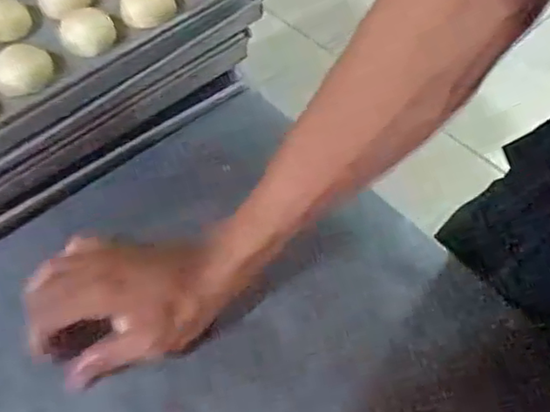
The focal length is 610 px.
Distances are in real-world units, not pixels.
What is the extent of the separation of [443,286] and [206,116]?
0.900 ft

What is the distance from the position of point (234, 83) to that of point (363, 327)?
0.278 meters

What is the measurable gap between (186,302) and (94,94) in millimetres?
221

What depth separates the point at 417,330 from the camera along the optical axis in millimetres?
487

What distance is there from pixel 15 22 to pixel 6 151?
0.142 metres

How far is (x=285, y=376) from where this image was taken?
0.475 metres

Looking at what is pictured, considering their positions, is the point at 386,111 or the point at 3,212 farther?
the point at 3,212

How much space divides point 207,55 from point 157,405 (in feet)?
1.050

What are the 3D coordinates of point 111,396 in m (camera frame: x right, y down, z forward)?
(-0.120, 0.139, 0.452)

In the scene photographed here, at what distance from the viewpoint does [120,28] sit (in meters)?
0.587

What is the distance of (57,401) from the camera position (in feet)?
1.458

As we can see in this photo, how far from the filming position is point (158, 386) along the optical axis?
46.1 cm

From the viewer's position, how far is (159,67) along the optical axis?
565 mm

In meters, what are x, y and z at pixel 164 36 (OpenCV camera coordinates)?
(-0.102, -0.156, 0.555)

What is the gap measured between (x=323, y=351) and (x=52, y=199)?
270 mm

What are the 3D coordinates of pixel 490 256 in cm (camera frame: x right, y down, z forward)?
(17.8, 4.2, 51.3)

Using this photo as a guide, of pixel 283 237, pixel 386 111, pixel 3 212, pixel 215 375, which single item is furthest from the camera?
pixel 3 212

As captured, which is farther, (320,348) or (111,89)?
(111,89)

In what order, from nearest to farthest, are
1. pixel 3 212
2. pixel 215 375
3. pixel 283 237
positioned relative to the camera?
pixel 283 237 → pixel 215 375 → pixel 3 212

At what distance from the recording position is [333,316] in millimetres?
499

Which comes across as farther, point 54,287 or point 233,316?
point 233,316

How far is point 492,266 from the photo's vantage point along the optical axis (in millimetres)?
506

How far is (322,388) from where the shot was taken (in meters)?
0.471
